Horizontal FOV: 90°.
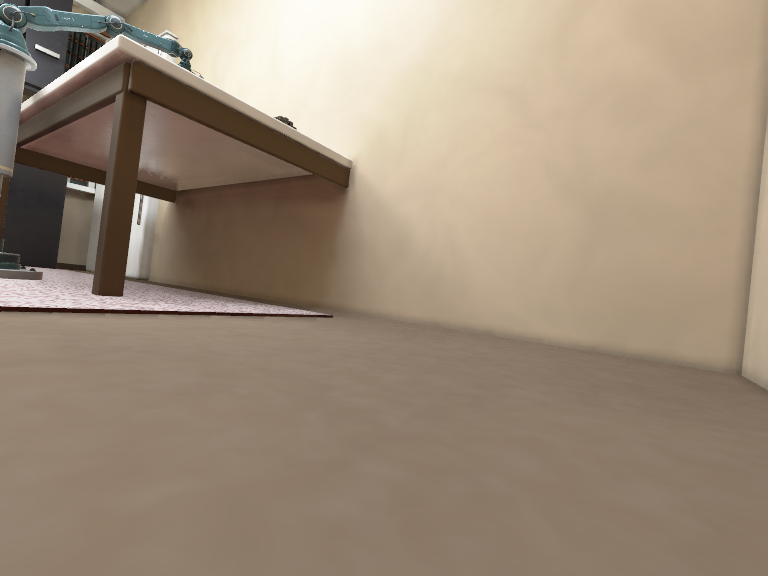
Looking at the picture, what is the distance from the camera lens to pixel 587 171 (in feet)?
4.576

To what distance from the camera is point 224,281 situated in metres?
2.639

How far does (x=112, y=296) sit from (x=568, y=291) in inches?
61.21

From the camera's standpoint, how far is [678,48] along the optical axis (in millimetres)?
1267

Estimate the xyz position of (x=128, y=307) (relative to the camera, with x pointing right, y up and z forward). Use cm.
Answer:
(-64.5, -4.9, 96.7)

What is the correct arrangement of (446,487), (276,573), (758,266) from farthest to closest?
(758,266) > (446,487) > (276,573)

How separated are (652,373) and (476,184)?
993 millimetres

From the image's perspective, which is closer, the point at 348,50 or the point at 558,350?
the point at 558,350

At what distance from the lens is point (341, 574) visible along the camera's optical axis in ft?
0.530

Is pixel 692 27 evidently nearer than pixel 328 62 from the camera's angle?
Yes

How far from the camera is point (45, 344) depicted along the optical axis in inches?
20.33

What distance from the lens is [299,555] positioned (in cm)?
17.0

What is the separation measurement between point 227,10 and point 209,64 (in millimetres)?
406

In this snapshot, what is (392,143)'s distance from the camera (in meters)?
1.908

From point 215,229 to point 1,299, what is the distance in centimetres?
199.7

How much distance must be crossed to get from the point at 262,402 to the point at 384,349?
18.34 inches

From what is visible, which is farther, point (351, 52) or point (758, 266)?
point (351, 52)

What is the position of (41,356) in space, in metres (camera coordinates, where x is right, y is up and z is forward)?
(-0.405, -0.081, 0.453)

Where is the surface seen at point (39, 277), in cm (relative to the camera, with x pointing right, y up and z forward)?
(-145.9, 4.4, 162.2)

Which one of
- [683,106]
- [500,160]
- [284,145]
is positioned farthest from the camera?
[284,145]

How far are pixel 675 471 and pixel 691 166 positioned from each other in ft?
4.224

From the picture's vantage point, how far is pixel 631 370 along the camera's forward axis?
0.945m

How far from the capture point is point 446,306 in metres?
1.673
